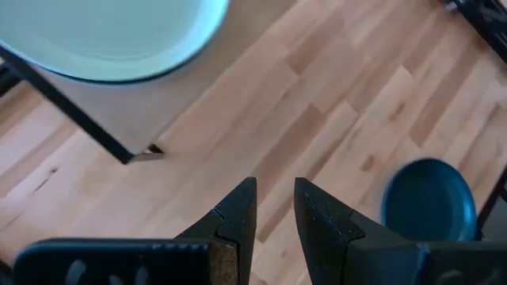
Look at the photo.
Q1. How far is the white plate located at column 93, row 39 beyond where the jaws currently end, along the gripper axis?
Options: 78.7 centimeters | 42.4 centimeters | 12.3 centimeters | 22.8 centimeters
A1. 12.3 centimeters

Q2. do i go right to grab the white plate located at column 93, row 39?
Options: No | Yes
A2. No

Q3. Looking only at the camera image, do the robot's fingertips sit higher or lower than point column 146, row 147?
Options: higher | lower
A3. lower

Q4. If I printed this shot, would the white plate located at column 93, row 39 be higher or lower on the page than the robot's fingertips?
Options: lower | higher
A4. higher

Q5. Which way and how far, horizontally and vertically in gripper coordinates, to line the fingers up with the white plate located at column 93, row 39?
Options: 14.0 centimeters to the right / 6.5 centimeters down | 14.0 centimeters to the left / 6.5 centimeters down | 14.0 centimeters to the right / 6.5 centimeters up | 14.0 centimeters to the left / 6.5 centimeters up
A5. 14.0 centimeters to the left / 6.5 centimeters up

